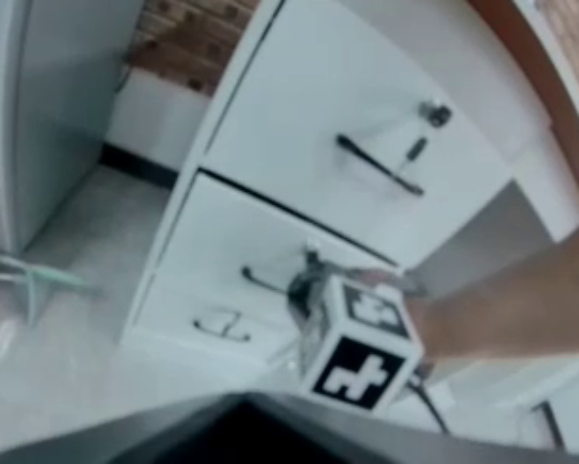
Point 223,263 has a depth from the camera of 367 mm.
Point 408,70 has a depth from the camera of 221 mm.
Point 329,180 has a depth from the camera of 278 mm.
